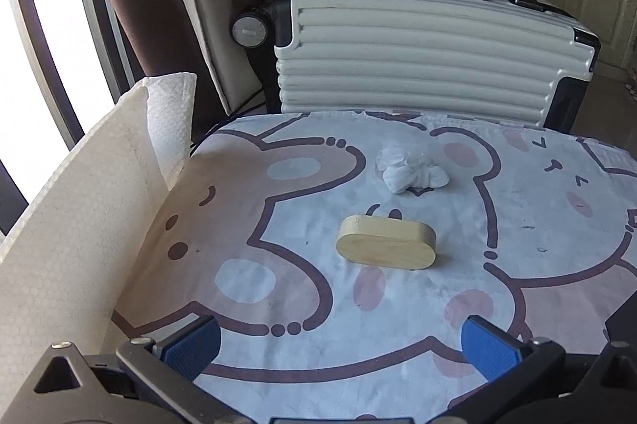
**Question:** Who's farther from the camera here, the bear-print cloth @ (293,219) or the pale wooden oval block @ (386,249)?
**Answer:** The bear-print cloth

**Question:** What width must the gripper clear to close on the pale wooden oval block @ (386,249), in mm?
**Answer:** 48 mm

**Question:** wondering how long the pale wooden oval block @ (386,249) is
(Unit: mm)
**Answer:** 89 mm

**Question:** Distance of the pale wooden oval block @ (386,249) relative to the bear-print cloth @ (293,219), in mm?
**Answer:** 115 mm

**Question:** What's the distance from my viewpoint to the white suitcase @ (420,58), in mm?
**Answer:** 450 mm

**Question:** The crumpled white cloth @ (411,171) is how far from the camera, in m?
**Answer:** 0.393 m

